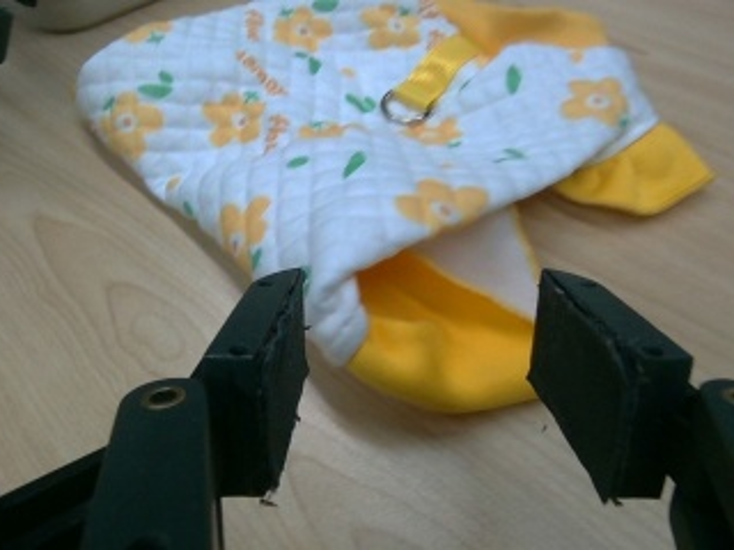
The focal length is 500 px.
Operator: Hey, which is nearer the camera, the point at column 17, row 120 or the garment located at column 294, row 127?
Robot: the garment located at column 294, row 127
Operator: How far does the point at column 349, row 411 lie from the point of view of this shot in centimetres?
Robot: around 15.4 centimeters
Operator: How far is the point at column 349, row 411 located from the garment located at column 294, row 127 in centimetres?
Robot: around 11.7 centimeters
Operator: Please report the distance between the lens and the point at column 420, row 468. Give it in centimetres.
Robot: around 14.2 centimeters
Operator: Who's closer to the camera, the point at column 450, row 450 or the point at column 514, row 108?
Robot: the point at column 450, row 450
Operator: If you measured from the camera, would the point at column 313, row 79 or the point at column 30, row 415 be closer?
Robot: the point at column 30, row 415
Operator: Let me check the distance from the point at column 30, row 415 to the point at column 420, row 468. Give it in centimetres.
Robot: around 12.4 centimeters
